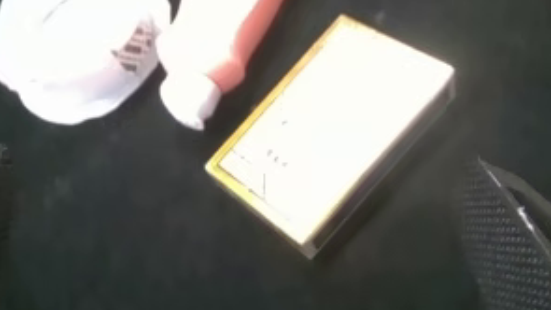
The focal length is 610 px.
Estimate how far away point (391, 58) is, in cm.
25.8
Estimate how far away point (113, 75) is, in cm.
32.3
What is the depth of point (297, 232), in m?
0.245
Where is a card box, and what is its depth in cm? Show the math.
Location: (337, 131)
Edges: (257, 213), (407, 47)
Size in pixels = √((407 - 257)² + (213 - 47)²) = 224 px
Real size ≈ 9.5 cm
Depth = focal length × real size / size in pixels = 610 × 9.5 / 224 = 25.9 cm
